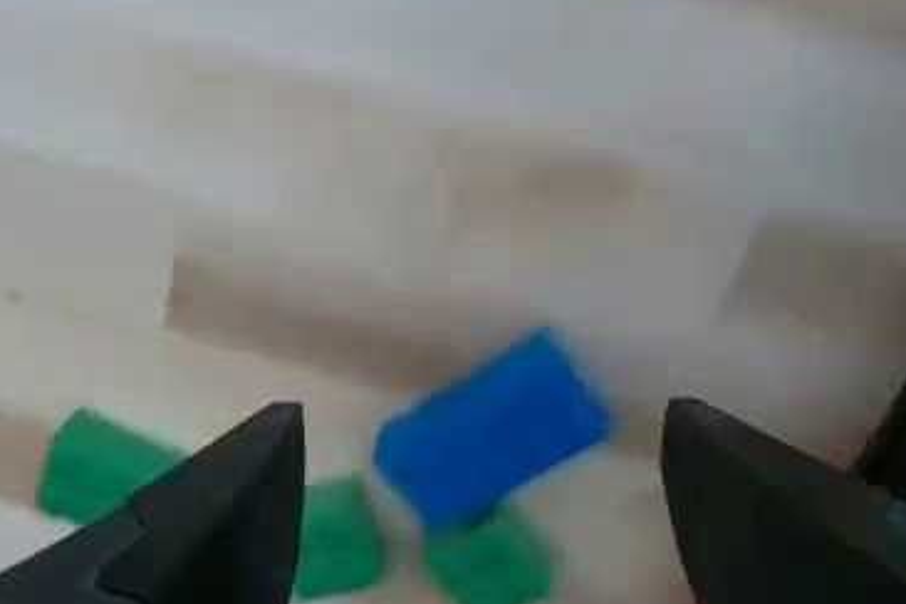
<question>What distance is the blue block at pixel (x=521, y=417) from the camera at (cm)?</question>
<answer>22.5 centimetres</answer>
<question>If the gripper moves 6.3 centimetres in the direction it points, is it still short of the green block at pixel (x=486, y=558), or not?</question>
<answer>yep</answer>
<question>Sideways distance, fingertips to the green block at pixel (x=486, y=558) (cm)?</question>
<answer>1.7 centimetres to the right</answer>
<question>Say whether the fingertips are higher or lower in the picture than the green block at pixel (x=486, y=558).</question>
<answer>higher</answer>
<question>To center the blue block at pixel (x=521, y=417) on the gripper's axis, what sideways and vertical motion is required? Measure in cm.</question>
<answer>2.4 centimetres to the right, 5.3 centimetres down</answer>
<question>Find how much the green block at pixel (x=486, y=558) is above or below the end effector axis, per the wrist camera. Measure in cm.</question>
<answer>10.7 centimetres down</answer>
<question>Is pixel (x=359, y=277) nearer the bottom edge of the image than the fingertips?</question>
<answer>nope</answer>
